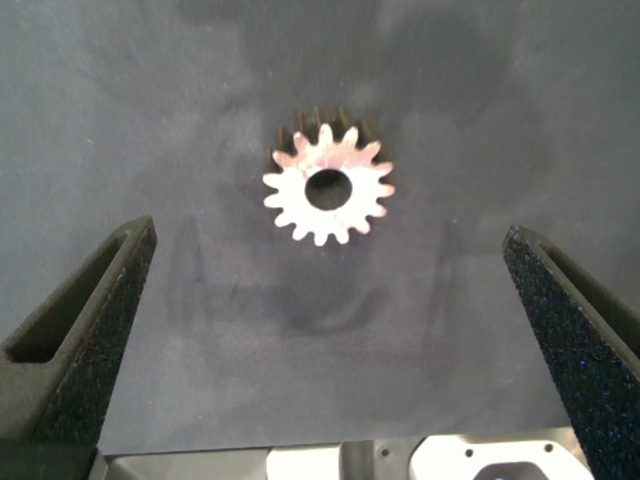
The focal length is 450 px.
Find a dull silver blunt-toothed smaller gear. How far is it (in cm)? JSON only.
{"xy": [331, 165], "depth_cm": 13.8}
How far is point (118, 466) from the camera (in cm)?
32.0
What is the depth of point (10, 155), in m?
0.158
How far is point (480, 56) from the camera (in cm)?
14.3
